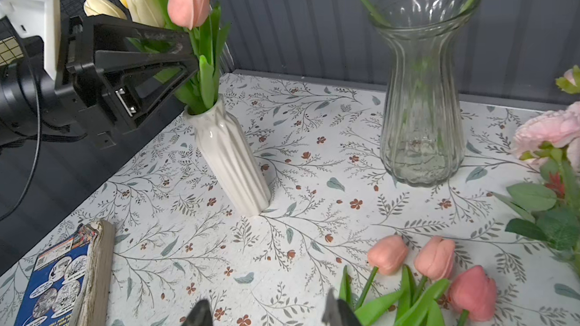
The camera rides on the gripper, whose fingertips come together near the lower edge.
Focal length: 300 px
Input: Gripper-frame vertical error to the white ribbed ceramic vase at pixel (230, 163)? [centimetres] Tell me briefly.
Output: Move 10.1 centimetres down.
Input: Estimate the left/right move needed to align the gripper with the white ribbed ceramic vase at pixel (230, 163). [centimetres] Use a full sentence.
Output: I need to move sideways to line up with the white ribbed ceramic vase at pixel (230, 163), and the move is 6.0 centimetres left.
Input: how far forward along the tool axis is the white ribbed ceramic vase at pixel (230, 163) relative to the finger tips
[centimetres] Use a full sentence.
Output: Only counting the approach direction, the white ribbed ceramic vase at pixel (230, 163) is forward of the fingertip plane by 27.1 centimetres.
